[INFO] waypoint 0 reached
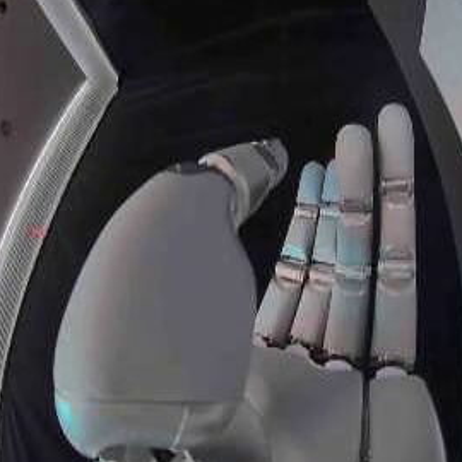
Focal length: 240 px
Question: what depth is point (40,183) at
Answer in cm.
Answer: 110.0 cm

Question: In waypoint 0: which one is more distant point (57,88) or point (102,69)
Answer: point (102,69)

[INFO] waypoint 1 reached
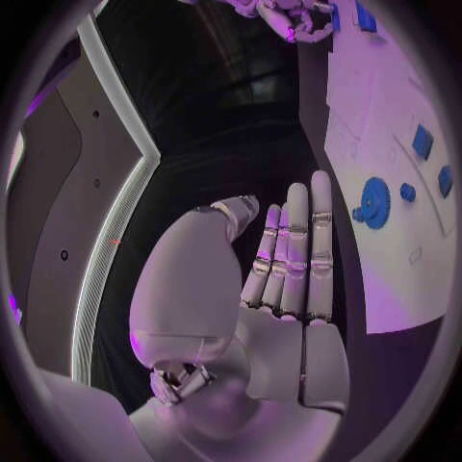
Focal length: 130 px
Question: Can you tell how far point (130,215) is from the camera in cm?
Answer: 115.8 cm

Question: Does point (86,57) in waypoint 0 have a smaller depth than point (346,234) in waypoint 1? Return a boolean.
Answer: false

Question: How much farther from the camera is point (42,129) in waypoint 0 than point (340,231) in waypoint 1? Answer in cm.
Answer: 86.7 cm

